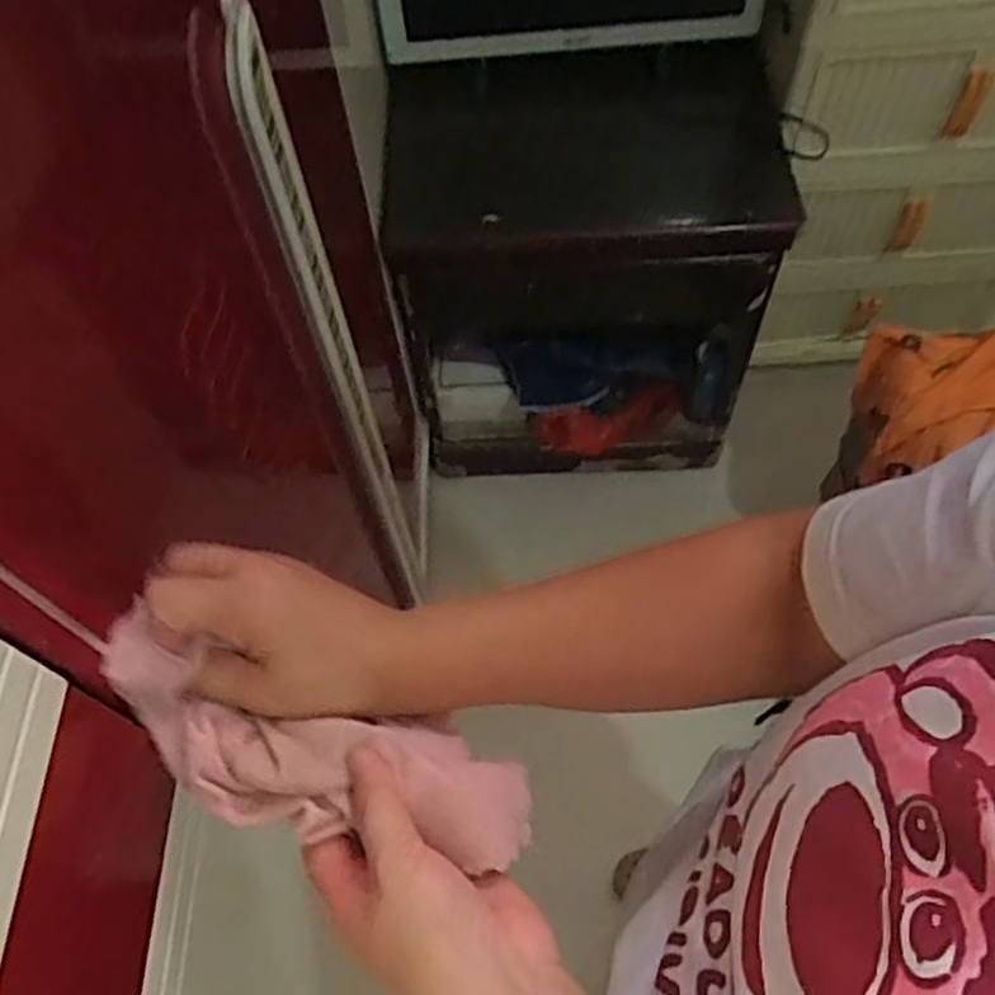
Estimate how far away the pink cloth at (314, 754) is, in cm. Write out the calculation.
Opposite edges: (100, 665), (528, 843)
True size ≈ 21.2 cm
Size in the image = sqrt((528 - 100)^2 + (843 - 665)^2) = 464 px
Focal length ≈ 830 px
Distance from the camera = focal length * true size / size in the image = 830 * 21.2 / 464 = 37.9 cm
